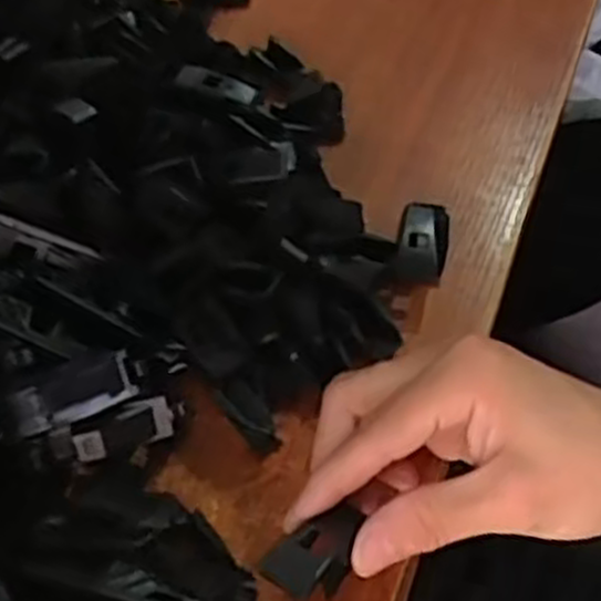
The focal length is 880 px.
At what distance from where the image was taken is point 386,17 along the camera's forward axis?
0.501m

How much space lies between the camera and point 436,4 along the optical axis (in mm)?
508

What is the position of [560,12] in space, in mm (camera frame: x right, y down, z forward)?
(162, -178, 521)

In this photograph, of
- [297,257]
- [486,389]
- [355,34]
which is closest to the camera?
[486,389]

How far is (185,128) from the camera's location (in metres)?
0.381

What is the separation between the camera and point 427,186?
42.5cm

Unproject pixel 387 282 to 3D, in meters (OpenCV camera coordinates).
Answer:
(0.038, -0.008, 0.384)

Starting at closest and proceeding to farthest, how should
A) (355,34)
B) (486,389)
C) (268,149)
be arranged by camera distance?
(486,389) < (268,149) < (355,34)

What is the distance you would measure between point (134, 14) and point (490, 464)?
28.4cm

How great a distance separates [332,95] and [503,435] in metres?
0.224

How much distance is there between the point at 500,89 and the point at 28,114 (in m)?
0.248

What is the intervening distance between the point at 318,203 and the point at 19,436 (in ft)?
0.476

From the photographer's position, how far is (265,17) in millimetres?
502

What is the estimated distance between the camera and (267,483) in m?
0.332

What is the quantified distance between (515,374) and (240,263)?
0.123 meters

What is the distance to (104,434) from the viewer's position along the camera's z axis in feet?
1.023

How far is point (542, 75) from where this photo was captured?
18.79 inches

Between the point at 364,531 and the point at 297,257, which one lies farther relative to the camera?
the point at 297,257

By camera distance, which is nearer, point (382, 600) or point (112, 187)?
point (382, 600)

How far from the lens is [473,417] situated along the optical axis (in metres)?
0.285

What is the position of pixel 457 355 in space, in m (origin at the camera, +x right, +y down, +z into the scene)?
(0.051, 0.017, 0.286)

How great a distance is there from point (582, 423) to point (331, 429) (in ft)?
0.274
